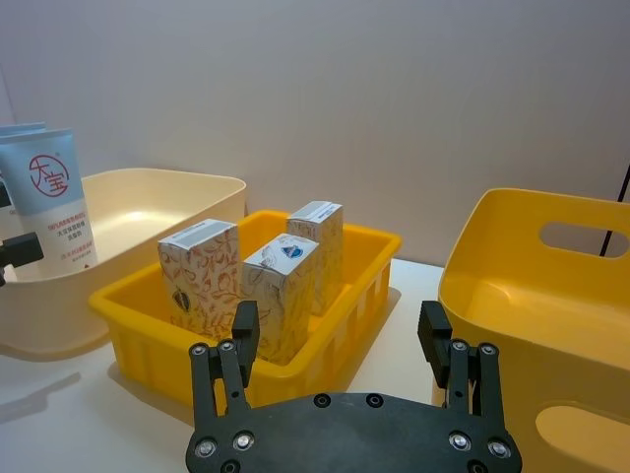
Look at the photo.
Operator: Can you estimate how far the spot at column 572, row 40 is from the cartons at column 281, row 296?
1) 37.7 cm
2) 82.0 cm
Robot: 1
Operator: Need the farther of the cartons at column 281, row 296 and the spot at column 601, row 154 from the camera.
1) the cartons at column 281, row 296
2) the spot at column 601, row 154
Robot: 2
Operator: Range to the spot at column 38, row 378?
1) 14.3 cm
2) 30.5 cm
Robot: 2
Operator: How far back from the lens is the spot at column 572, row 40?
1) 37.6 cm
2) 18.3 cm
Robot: 1
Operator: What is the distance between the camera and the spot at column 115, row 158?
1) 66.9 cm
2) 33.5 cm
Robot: 1
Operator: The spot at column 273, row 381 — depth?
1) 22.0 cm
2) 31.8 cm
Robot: 1
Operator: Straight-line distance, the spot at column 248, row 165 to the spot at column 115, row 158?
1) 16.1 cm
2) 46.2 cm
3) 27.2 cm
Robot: 3
